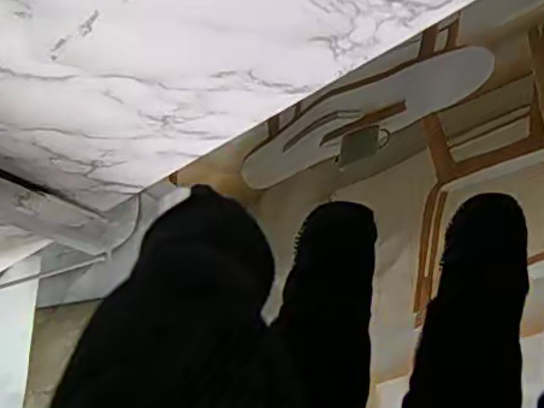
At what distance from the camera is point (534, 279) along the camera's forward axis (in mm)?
529

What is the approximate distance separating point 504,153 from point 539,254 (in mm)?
128

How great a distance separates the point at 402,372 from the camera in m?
0.594

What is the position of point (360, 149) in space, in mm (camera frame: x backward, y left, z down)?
(-805, -110, -66)

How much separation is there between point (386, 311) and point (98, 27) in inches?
15.30

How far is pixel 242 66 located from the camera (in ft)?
1.371

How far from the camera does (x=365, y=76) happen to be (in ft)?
2.826

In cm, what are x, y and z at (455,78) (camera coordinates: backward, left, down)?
(-75.0, -21.6, -14.8)

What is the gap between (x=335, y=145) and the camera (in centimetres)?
84.1

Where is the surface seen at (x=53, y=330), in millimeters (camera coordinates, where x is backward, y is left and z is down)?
(-1113, 316, 189)

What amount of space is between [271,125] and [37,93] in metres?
0.543

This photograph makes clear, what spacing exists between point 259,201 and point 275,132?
100mm

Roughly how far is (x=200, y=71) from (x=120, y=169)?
0.138m

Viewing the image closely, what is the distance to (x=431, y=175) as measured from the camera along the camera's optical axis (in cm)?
68.5

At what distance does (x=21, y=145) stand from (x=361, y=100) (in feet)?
1.519

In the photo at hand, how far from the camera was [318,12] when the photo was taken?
375 millimetres

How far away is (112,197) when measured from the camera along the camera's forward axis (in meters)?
0.572

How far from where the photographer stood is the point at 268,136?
0.952 meters
